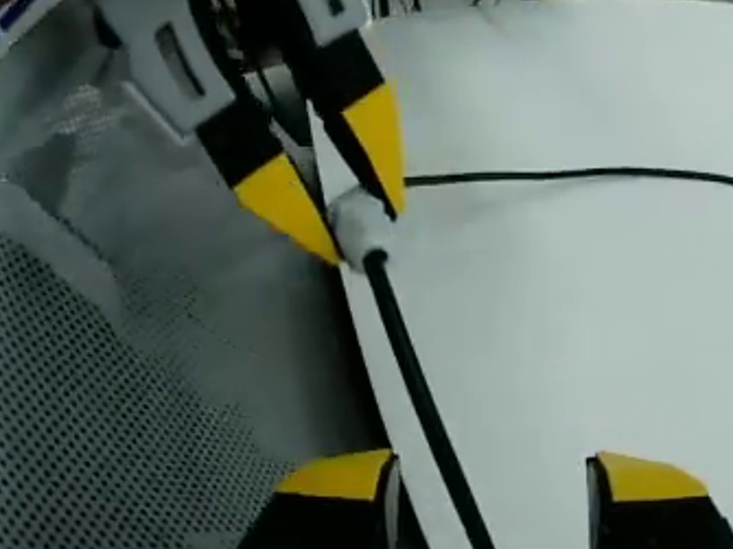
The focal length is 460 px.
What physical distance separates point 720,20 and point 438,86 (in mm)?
505

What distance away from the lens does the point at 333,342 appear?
0.307m

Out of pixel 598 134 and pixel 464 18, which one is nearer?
pixel 598 134

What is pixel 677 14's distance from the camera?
0.481 meters

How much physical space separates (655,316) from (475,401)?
0.136 metres

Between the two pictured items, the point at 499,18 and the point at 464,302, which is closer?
the point at 464,302

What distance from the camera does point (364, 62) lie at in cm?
14.6

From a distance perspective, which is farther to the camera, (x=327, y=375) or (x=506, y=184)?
(x=506, y=184)

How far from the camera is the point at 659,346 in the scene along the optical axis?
0.253 metres

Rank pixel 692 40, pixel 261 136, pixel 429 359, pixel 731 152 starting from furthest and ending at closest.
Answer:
1. pixel 692 40
2. pixel 731 152
3. pixel 429 359
4. pixel 261 136

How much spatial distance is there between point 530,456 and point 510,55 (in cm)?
40.0

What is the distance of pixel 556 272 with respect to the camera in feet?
0.969

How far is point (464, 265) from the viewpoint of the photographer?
310 millimetres

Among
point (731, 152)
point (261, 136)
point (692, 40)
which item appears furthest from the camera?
point (692, 40)

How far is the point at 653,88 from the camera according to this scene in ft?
1.275

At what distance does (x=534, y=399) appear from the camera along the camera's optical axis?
0.832 feet

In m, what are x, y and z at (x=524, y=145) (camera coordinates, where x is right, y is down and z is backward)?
(0.130, -0.110, -0.364)

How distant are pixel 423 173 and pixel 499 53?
0.657 ft

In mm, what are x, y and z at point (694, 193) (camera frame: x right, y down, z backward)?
(270, -69, -311)

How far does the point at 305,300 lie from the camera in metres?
0.316

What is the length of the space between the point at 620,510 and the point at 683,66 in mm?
547

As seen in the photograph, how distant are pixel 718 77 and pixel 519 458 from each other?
498 millimetres

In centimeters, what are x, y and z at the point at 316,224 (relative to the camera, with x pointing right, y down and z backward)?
(-1.7, -1.6, -15.3)
